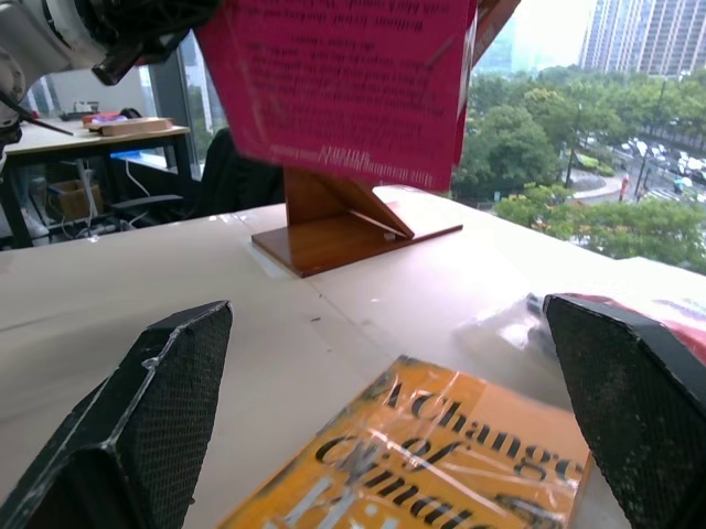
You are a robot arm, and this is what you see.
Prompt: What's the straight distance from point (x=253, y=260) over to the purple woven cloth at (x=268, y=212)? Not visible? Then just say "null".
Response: null

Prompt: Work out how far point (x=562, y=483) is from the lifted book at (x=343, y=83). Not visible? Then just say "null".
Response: 0.243 m.

